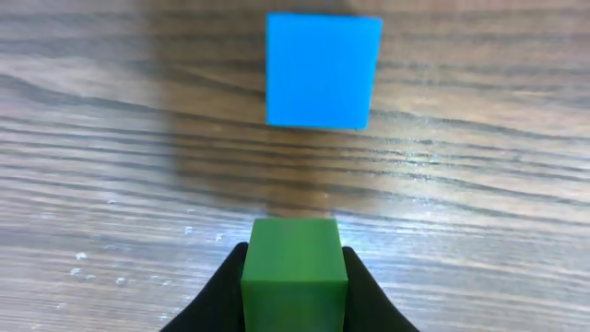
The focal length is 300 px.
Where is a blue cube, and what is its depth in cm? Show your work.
Location: (323, 46)
Edge pixels: (267, 68), (374, 74)
Apparent size = √((374 − 267)² + (74 − 68)²) = 107 px
Physical size ≈ 2.6 cm
Depth = focal length × physical size / apparent size = 300 × 2.6 / 107 = 7.3 cm
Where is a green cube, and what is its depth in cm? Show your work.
Location: (293, 276)
Edge pixels: (242, 274), (346, 274)
Apparent size = 346 − 242 = 104 px
Physical size ≈ 2.5 cm
Depth = focal length × physical size / apparent size = 300 × 2.5 / 104 = 7.2 cm
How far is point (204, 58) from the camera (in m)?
0.10
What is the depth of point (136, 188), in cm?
11.8
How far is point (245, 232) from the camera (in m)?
0.12
